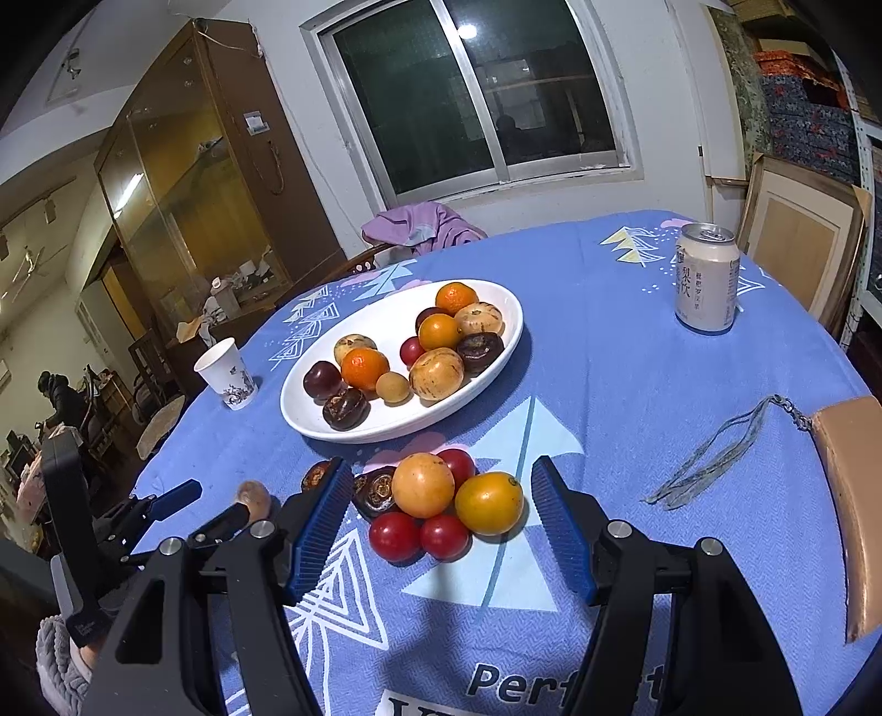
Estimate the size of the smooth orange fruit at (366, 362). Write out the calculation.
Real span: about 3.9 cm
Edge pixels: (350, 385), (376, 350)
Span in the image = sqrt((376 - 350)^2 + (385 - 350)^2) = 44 px
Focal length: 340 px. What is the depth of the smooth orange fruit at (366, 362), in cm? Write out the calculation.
Depth = focal length * real span / span in the image = 340 * 3.9 / 44 = 30.1 cm
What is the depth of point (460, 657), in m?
0.129
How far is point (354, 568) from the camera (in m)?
0.191
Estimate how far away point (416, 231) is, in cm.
110.3
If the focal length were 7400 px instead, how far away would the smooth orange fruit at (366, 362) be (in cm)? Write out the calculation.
Depth = focal length * real span / span in the image = 7400 * 3.9 / 44 = 655.9 cm
